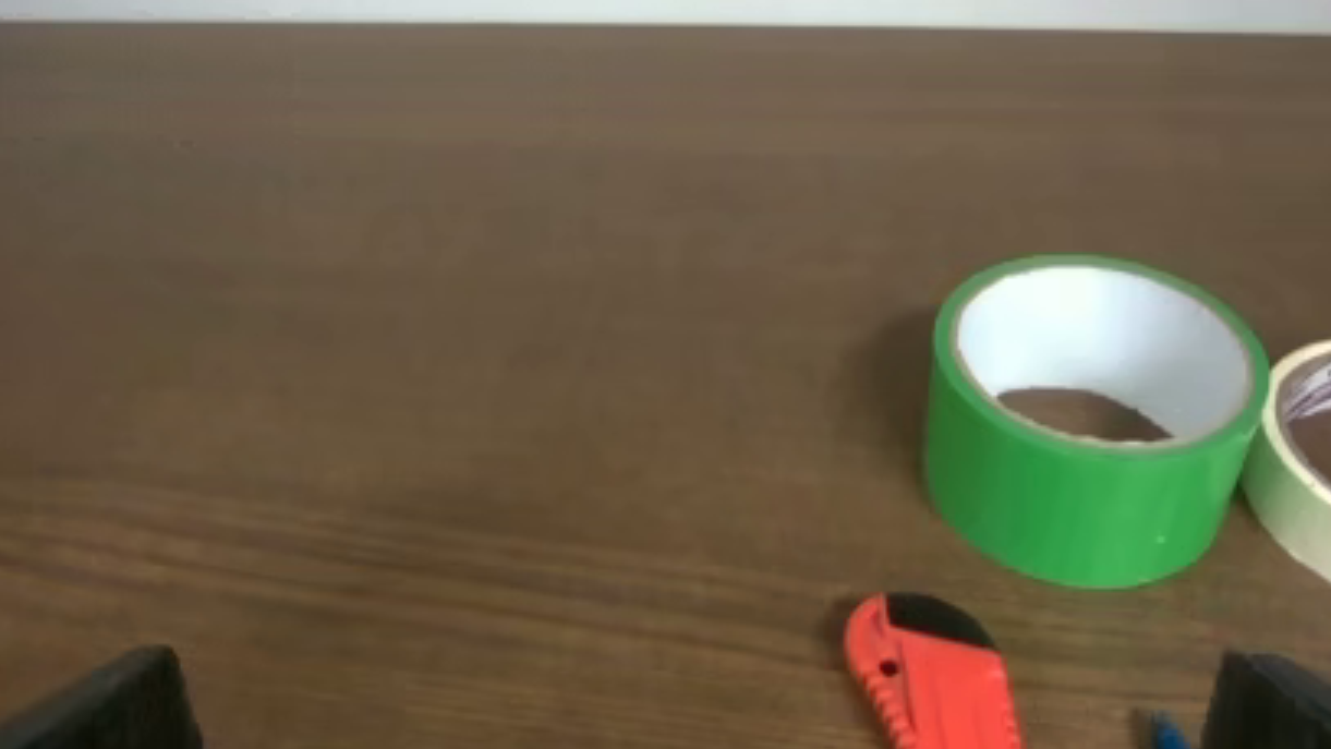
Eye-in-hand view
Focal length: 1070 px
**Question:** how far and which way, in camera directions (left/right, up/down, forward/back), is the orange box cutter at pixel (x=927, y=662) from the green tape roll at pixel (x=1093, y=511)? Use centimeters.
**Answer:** 4.6 centimeters left / 3.4 centimeters down / 1.4 centimeters back

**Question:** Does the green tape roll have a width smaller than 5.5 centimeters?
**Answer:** no

